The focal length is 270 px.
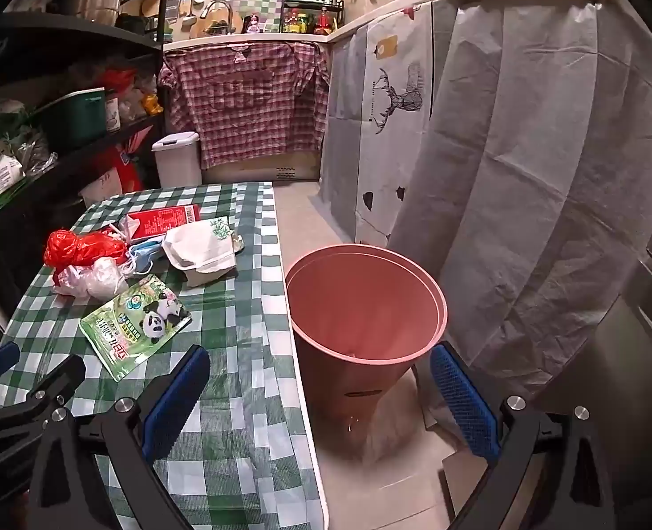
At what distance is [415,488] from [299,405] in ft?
1.318

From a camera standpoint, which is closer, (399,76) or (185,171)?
(399,76)

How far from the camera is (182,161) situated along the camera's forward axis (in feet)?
3.290

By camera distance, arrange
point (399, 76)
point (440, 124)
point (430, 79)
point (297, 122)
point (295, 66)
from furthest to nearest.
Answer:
point (297, 122) > point (295, 66) > point (399, 76) > point (430, 79) > point (440, 124)

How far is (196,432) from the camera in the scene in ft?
0.589

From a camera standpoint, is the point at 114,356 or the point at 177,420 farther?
the point at 114,356

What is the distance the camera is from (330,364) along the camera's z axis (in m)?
0.315

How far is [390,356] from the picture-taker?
0.523 metres

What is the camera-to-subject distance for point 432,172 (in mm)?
438

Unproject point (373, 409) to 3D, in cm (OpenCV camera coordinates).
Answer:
(9.6, 28.8, 48.9)

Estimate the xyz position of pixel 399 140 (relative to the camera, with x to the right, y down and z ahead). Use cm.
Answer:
(17.4, -29.4, 58.3)

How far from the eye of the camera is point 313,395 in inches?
16.89

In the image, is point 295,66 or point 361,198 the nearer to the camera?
point 361,198

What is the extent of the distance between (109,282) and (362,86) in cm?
80.1

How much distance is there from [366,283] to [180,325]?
34.2 centimetres

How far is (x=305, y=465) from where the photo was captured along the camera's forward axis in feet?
0.552

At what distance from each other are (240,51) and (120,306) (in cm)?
125.5

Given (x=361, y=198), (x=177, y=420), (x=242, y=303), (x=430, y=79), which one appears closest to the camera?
(x=177, y=420)

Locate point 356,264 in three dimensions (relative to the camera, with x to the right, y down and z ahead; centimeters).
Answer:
(5.6, -0.1, 49.8)

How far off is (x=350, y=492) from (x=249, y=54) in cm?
157.3

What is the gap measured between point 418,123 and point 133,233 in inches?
22.37

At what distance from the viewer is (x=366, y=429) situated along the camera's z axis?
1.577 feet

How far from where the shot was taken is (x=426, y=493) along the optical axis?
1.198 feet
